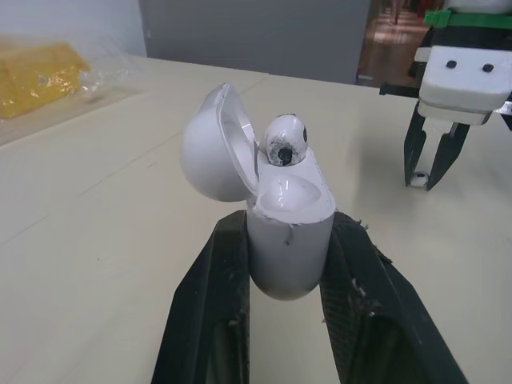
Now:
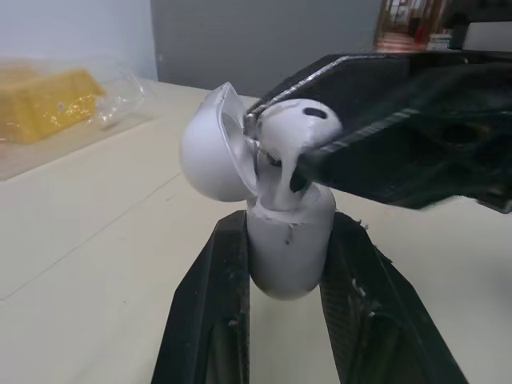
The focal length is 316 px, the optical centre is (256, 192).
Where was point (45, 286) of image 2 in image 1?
[20, 251]
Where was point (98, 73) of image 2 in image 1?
[80, 45]
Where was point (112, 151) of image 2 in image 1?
[95, 124]
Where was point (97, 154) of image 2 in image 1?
[80, 127]
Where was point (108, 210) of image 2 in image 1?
[88, 178]
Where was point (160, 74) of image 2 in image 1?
[149, 50]
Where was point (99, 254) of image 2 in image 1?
[77, 220]
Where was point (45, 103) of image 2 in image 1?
[24, 76]
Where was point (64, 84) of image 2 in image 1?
[43, 56]
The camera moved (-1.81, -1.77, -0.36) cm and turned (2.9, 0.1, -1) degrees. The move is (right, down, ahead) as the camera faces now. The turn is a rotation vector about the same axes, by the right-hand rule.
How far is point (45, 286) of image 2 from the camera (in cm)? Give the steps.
Match in image 1: (20, 251)
Lens distortion: small
With the camera's turn undone = (20, 251) rotated by (-2.9, -0.1, 1) degrees = (16, 264)
Disparity in x = 16 - 45 = -29 px
Pixels from centre = 16 - 256 = -240 px
Depth = (focal length · move right - pixels from centre · move ahead) / disparity = (316 · (-1.81) - (-240) · (-0.36)) / (-29) = (-571.96 - 86.4) / (-29) = -658.36 / (-29) = 22.7 cm
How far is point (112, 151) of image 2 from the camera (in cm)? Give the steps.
Match in image 1: (95, 124)
Lens distortion: small
With the camera's turn undone = (95, 124) rotated by (-2.9, -0.1, 1) degrees = (97, 138)
Disparity in x = 97 - 112 = -15 px
Pixels from centre = 97 - 256 = -159 px
Depth = (focal length · move right - pixels from centre · move ahead) / disparity = (316 · (-1.81) - (-159) · (-0.36)) / (-15) = (-571.96 - 57.24) / (-15) = -629.2 / (-15) = 41.9 cm
